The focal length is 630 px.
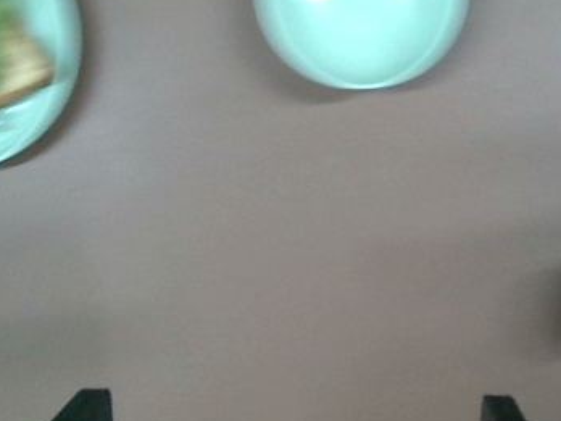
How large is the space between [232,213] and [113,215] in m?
0.094

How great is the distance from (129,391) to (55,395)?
0.199 ft

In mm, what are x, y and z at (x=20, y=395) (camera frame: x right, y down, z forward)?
(-211, 151, 532)

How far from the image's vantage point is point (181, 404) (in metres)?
0.524

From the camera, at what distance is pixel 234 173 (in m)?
0.495

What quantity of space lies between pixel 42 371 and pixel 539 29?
48.0 centimetres

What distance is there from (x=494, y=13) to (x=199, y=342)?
1.145ft

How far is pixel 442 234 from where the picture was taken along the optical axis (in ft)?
1.609

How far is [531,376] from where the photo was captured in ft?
1.646

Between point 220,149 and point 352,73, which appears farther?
point 220,149

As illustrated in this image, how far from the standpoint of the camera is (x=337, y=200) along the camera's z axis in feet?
1.616

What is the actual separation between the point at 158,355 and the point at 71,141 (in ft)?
0.604

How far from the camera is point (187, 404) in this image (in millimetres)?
523

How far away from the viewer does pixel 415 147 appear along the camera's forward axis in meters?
0.483

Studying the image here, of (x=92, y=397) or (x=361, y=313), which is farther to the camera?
(x=361, y=313)

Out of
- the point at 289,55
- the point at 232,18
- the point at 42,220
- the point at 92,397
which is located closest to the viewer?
the point at 92,397

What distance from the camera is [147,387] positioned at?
52.4cm

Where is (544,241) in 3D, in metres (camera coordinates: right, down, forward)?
(0.212, 0.025, 0.485)

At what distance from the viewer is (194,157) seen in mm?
496

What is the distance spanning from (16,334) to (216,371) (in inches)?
6.43

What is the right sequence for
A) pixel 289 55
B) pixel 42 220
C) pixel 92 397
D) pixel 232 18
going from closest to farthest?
pixel 92 397, pixel 289 55, pixel 232 18, pixel 42 220

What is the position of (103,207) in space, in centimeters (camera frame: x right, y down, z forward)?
(-13.8, -0.3, 50.6)
